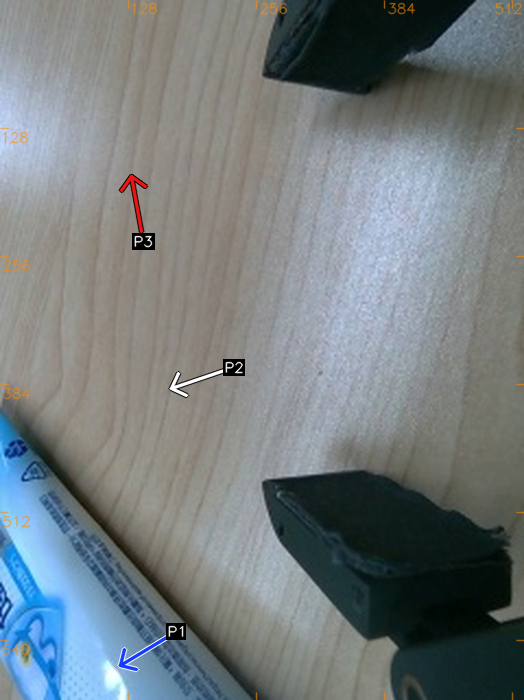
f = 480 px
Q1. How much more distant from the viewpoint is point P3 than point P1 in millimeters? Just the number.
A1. 21

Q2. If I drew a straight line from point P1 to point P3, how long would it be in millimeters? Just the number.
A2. 122

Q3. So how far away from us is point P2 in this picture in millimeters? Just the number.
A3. 129

